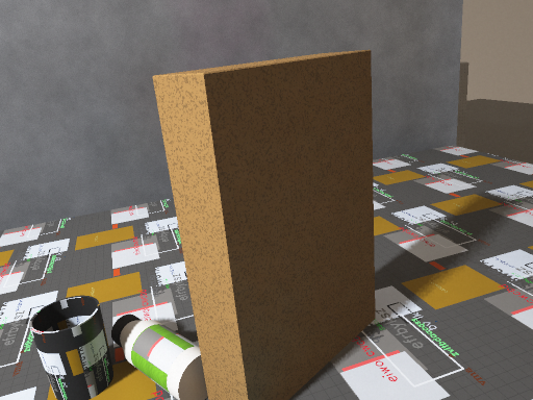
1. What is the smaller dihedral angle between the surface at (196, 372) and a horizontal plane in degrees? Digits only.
90
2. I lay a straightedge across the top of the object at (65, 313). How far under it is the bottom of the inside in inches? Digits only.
2.8
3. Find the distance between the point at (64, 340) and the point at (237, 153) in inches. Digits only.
8.5
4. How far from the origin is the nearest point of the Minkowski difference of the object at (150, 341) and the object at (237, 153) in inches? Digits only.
0.2
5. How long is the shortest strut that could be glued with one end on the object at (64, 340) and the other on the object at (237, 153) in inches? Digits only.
3.7
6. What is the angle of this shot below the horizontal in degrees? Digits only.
19
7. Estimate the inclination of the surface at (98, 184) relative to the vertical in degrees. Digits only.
0
